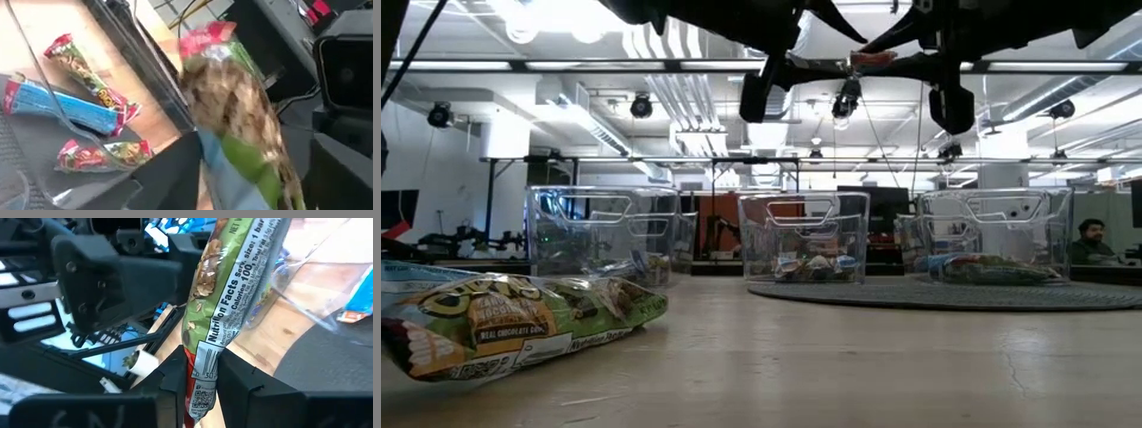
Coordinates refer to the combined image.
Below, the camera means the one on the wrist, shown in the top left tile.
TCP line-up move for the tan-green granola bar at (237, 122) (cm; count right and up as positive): [-0.6, 1.2]
